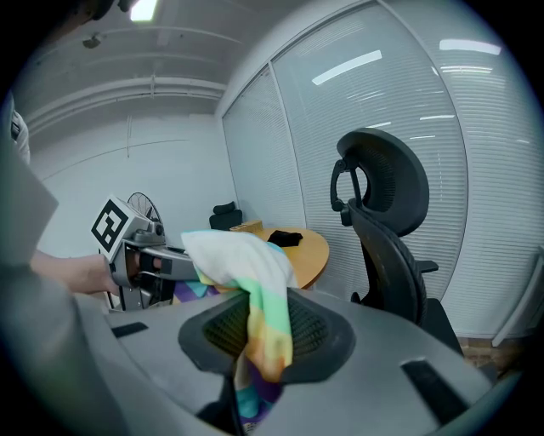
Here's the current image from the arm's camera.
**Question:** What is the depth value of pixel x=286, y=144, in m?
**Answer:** 0.963 m.

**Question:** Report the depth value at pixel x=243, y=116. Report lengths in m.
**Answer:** 1.234 m.

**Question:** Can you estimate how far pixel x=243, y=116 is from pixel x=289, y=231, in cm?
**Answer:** 139.1 cm.

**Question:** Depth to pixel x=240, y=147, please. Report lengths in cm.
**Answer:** 142.0 cm.

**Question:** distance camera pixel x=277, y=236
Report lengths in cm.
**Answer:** 80.3 cm.

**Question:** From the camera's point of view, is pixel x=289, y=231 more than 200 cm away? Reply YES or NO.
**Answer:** NO.

